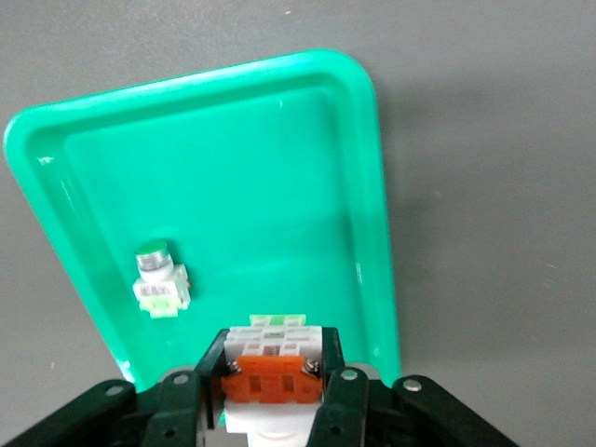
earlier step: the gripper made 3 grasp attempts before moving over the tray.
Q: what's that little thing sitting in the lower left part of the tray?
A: it looks like a small white push button part with a round green top.
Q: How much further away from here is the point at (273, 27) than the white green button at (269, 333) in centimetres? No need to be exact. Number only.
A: 10
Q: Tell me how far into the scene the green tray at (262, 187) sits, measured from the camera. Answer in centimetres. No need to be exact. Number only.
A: 29
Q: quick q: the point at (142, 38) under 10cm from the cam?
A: No.
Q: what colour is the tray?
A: the tray is bright green.
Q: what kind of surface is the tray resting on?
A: a plain grey surface
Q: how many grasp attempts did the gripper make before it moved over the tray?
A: it made 3 grasp attempts.
